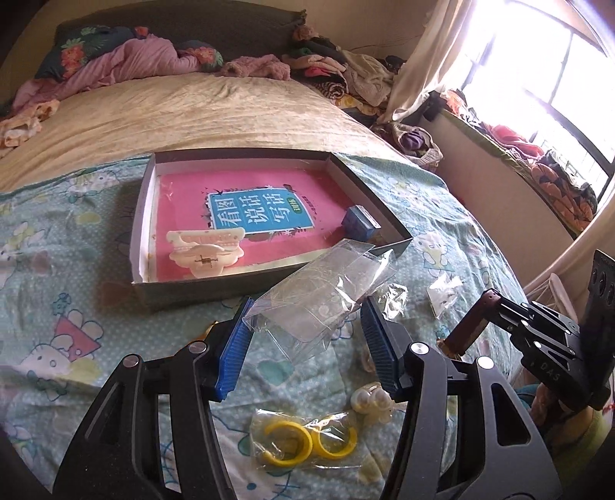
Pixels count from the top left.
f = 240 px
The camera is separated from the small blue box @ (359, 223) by twenty-eight centimetres.
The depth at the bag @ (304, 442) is twelve centimetres.
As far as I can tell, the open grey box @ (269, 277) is nineteen centimetres from the camera.
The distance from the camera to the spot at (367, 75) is one hundred thirty-six centimetres.
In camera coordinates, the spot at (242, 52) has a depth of one hundred twenty-nine centimetres.
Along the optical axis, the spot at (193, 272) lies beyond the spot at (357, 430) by five centimetres.
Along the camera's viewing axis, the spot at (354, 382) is eighteen centimetres out.
